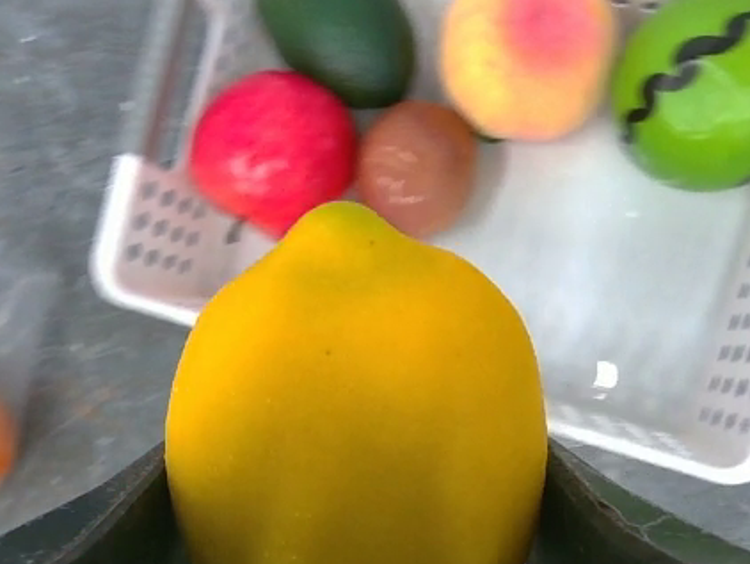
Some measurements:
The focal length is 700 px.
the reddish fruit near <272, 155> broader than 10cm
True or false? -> false
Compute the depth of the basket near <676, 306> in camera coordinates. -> About 33.9cm from the camera.
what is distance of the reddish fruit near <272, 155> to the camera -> Looks like 30.8cm.
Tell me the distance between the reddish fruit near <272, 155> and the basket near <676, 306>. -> 20.6cm or so.
